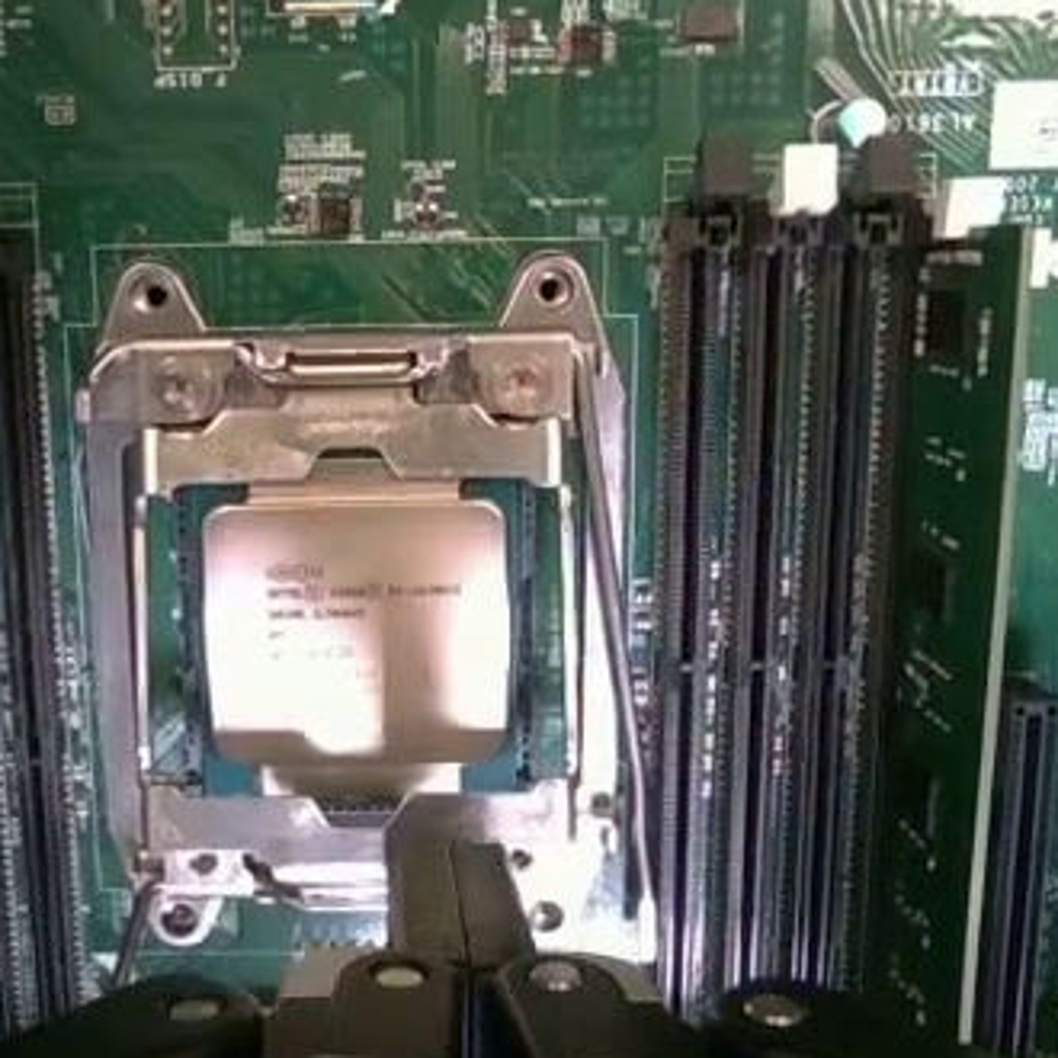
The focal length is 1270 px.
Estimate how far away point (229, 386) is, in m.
0.175
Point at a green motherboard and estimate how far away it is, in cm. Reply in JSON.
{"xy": [729, 177], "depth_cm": 15.4}
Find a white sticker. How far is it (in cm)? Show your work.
Position in the image: (1037, 113)
Endpoints: (1040, 81), (1040, 168)
Span in the image = 168 - 81 = 87 px
Physical span ≈ 1.2 cm
Distance from the camera = focal length · physical span / span in the image = 1270 · 1.2 / 87 = 17.5 cm
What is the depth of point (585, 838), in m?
0.188
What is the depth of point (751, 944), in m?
0.191
